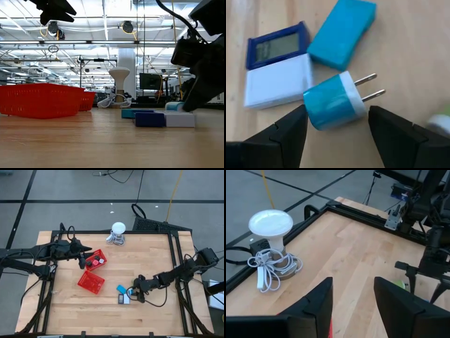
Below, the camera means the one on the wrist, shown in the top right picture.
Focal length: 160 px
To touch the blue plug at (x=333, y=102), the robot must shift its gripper 4 mm left, 12 mm up and 11 mm back.
